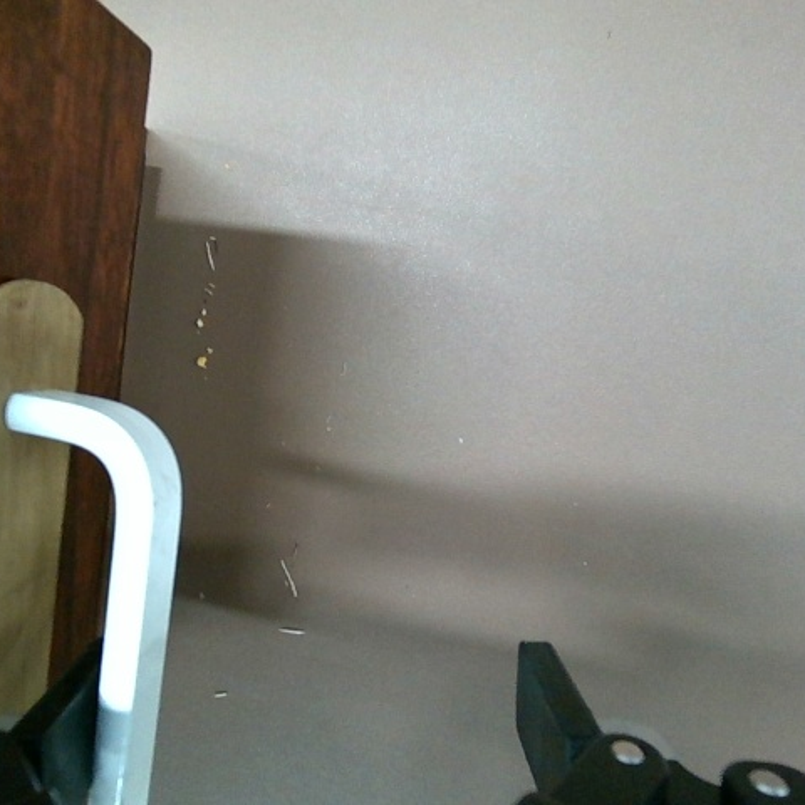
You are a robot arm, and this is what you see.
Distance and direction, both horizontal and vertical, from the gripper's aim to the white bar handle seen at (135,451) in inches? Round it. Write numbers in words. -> One inch to the left and two inches up.
